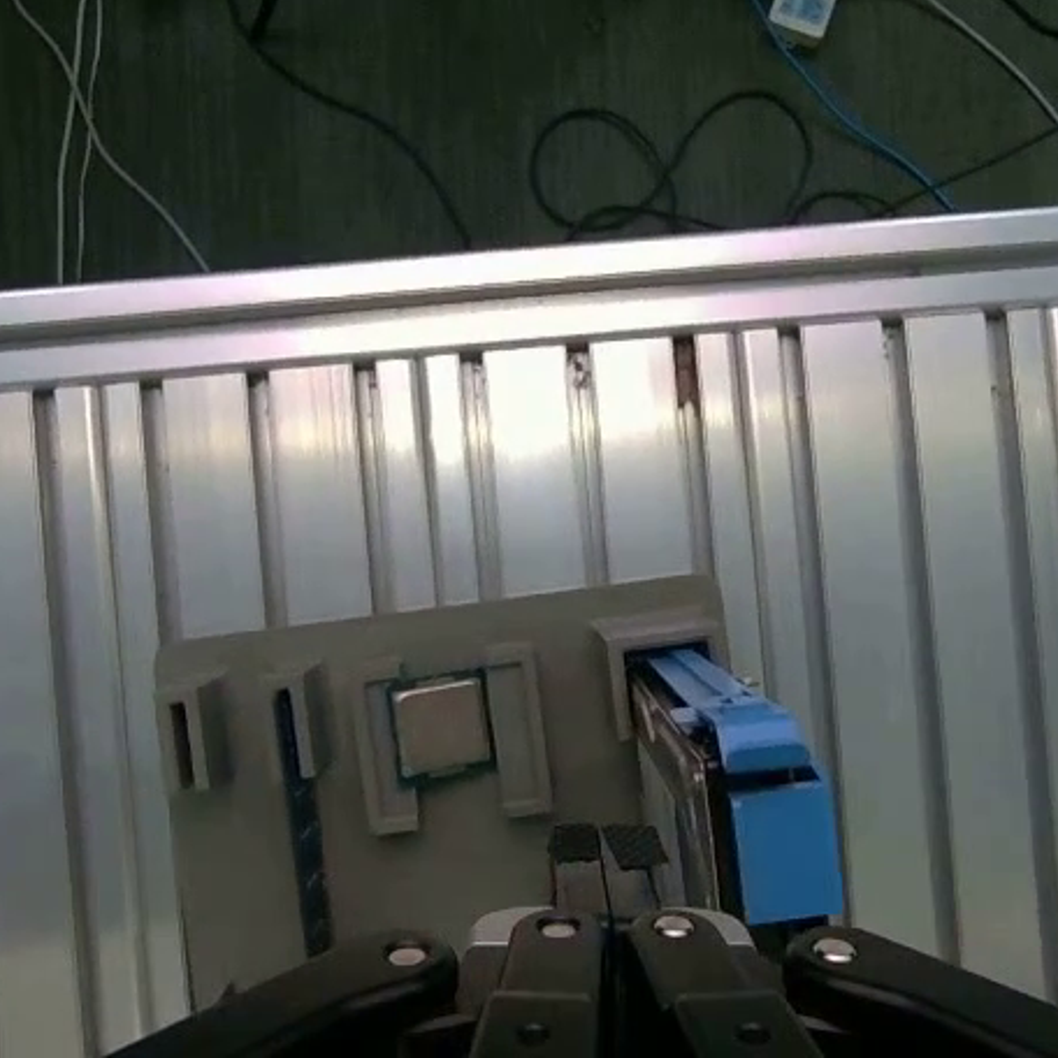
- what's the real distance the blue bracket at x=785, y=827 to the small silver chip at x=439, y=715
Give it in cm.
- Approximately 16 cm.
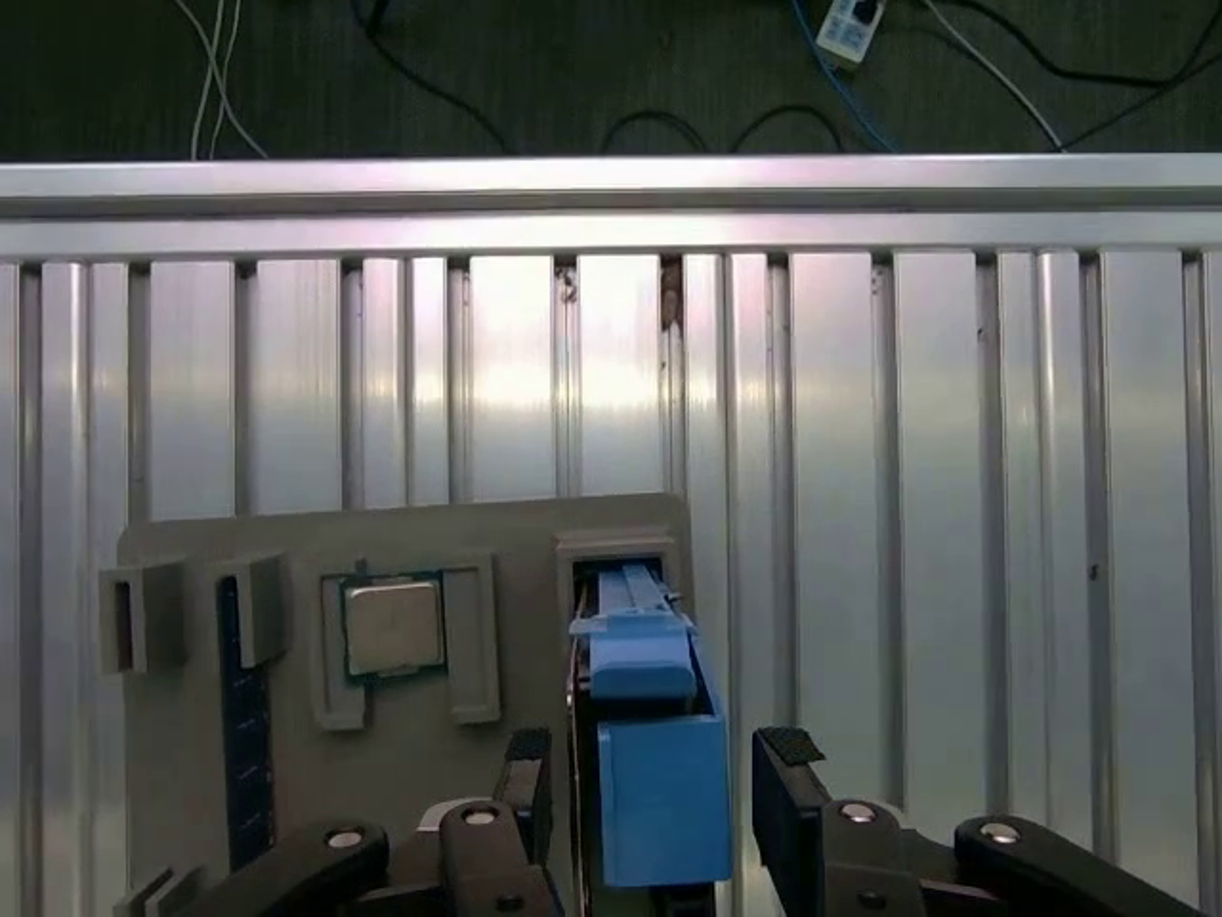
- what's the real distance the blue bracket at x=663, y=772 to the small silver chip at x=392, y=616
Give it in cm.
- Approximately 16 cm.
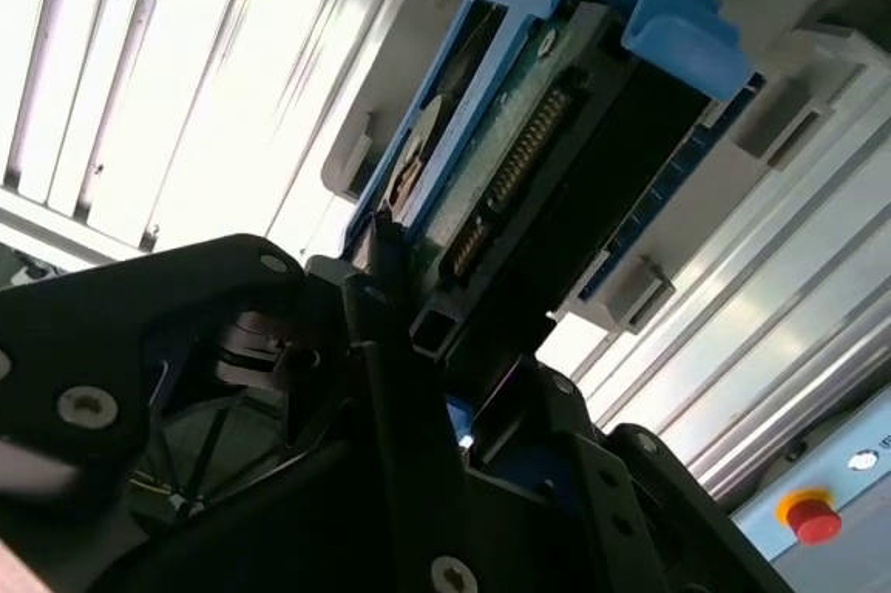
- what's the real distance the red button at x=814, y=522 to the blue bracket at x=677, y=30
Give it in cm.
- Approximately 42 cm.
